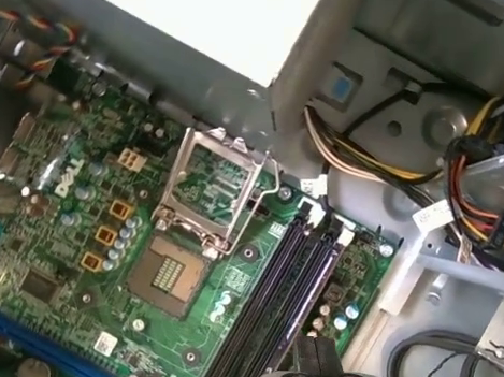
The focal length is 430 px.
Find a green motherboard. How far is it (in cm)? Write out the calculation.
Location: (127, 292)
Opposite edges: (3, 212), (229, 330)
Size in the image = sqrt((229 - 3)**2 + (330 - 212)**2) = 255 px
Physical size ~ 15.9 cm
Depth = focal length * physical size / size in the image = 430 * 15.9 / 255 = 26.8 cm
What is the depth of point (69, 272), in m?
0.264
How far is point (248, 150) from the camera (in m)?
0.238
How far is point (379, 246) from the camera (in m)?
0.263
